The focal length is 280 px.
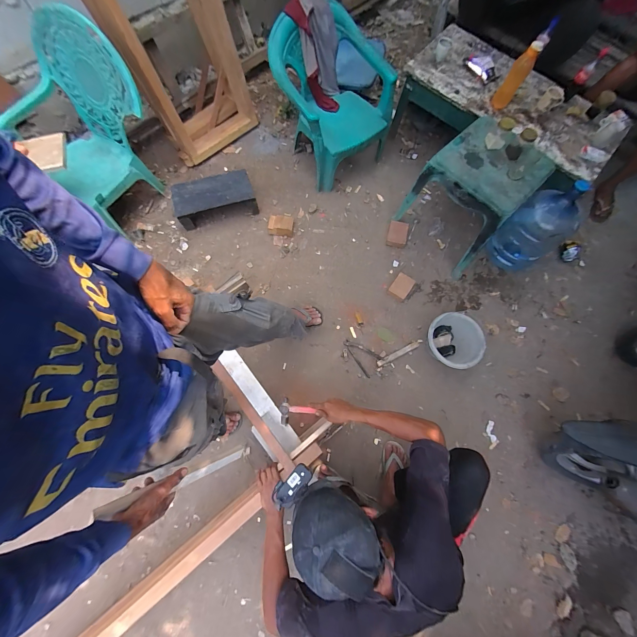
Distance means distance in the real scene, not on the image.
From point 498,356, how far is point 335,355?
77.4 cm

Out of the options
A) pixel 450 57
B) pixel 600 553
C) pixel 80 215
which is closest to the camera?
pixel 80 215

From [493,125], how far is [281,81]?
2.992 ft

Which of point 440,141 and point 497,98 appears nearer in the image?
point 497,98

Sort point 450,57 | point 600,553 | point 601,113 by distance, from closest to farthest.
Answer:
point 600,553 → point 601,113 → point 450,57

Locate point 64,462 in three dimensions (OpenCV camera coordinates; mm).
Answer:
(-227, 129, 246)

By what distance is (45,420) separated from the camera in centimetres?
22.0

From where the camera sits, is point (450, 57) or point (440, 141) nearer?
point (450, 57)

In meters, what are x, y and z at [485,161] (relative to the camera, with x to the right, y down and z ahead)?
(0.691, -0.649, 1.138)

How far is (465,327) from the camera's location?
1.25 meters

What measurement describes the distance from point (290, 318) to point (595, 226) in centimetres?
204.6

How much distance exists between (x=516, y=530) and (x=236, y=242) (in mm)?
1799

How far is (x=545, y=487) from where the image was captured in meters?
1.16

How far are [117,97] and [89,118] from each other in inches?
9.07

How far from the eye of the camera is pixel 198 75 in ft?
5.17

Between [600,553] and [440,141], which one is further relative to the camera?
[440,141]

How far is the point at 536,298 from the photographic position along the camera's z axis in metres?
1.36

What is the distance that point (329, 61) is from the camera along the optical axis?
4.280 feet

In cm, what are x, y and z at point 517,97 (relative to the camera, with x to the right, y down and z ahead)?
(89.5, -99.3, 124.0)

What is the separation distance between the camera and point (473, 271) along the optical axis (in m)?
1.42

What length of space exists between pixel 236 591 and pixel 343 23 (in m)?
2.39

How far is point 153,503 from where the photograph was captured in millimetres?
535

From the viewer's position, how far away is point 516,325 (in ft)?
4.41
